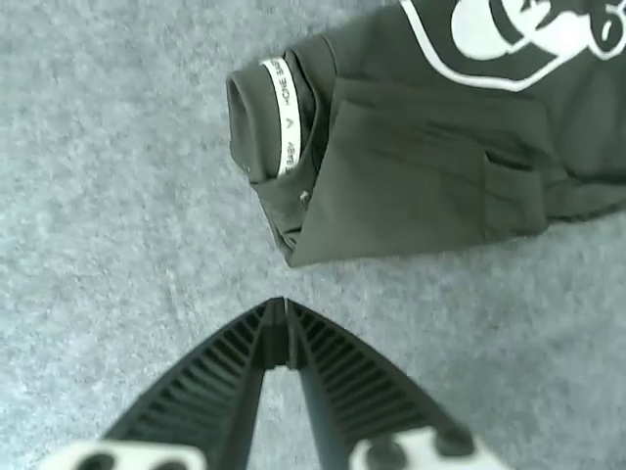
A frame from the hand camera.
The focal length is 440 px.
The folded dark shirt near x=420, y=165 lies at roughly 22.8 cm from the camera.
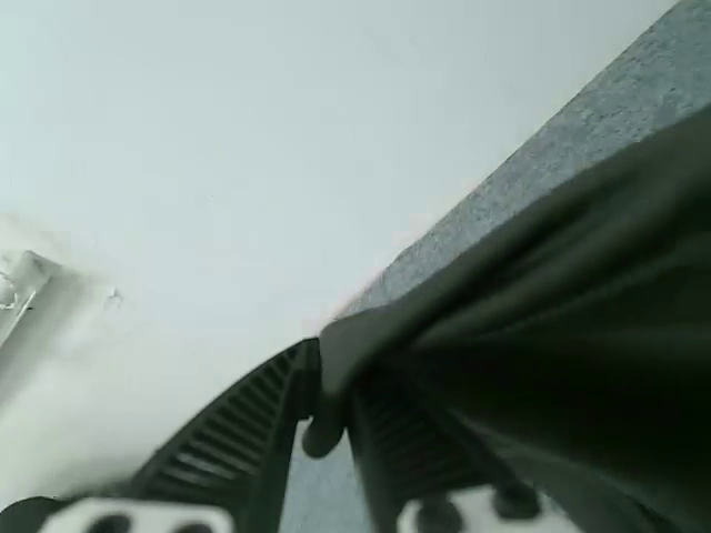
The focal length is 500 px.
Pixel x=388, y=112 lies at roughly 42.5 cm from the camera.
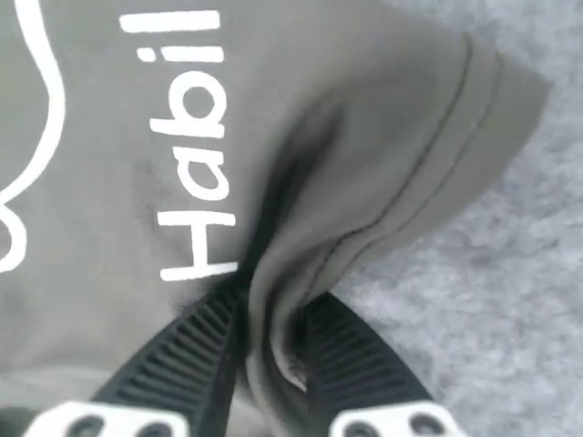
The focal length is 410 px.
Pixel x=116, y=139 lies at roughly 10.2 cm from the camera.
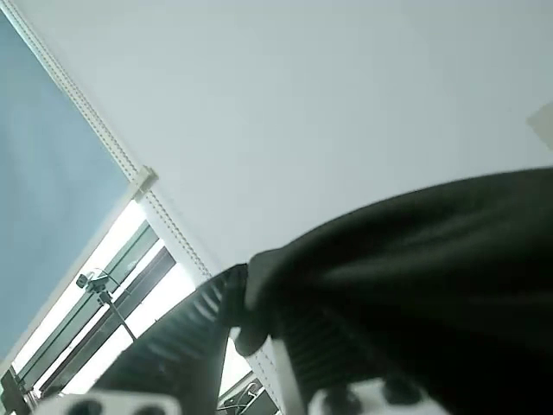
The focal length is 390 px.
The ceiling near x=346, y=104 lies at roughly 59.2 cm from the camera.
